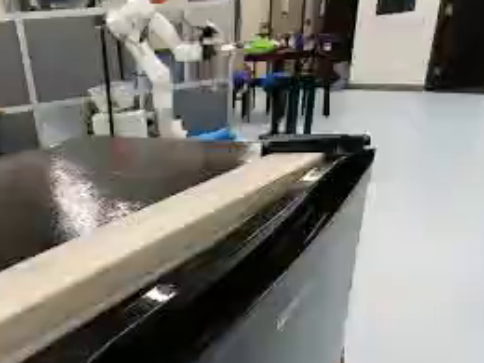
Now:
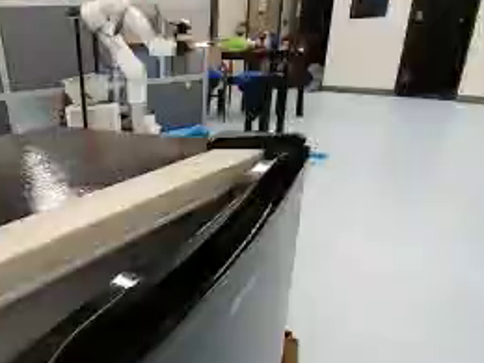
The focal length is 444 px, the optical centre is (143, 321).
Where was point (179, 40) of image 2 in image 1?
[205, 44]
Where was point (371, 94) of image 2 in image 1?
[400, 90]
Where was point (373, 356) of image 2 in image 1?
out of view
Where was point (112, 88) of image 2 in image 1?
[138, 95]
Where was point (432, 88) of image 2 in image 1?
[465, 82]
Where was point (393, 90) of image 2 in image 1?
[424, 85]
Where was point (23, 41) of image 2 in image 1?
[49, 53]
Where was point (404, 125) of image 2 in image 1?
[438, 121]
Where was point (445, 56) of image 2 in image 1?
[478, 49]
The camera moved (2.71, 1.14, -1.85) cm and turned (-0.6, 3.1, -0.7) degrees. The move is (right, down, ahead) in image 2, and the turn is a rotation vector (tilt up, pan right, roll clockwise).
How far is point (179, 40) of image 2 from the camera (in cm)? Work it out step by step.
Match in image 1: (205, 44)
Lens distortion: small
Corrected for the turn = (205, 44) rotated by (0.6, -3.1, 0.7) degrees = (184, 40)
Parallax in x = 184 − 179 = 5 px, too small to triangulate
Estimated depth ≈ 255.6 cm
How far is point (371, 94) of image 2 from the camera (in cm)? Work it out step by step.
Match in image 1: (400, 90)
Lens distortion: small
Corrected for the turn = (400, 90) rotated by (0.6, -3.1, 0.7) degrees = (373, 94)
Parallax in x = 373 − 371 = 2 px, too small to triangulate
Estimated depth ≈ 684.2 cm
